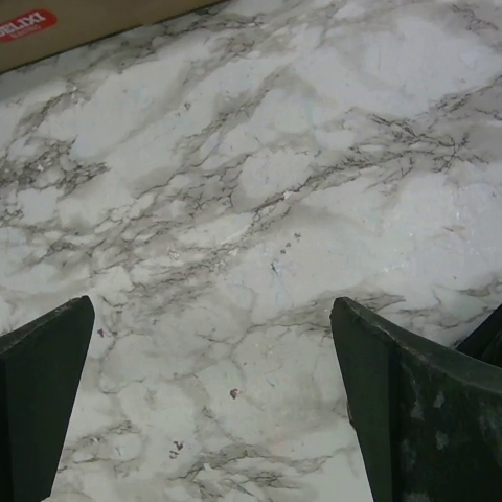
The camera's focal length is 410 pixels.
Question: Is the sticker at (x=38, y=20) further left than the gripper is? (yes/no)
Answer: Yes

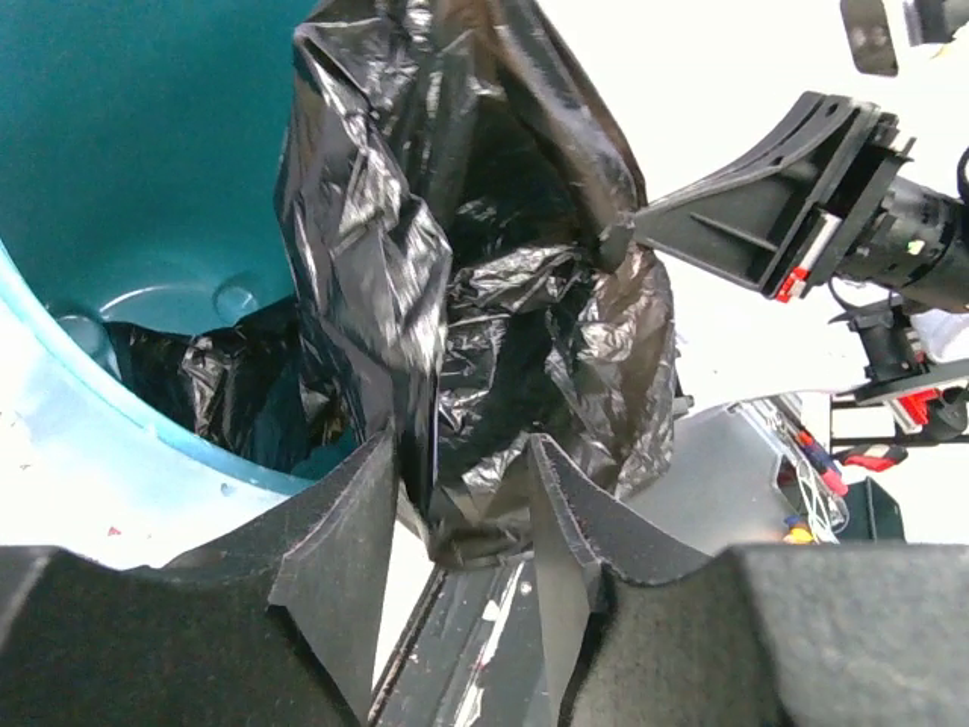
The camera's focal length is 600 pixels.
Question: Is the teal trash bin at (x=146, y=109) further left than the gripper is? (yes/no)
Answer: Yes

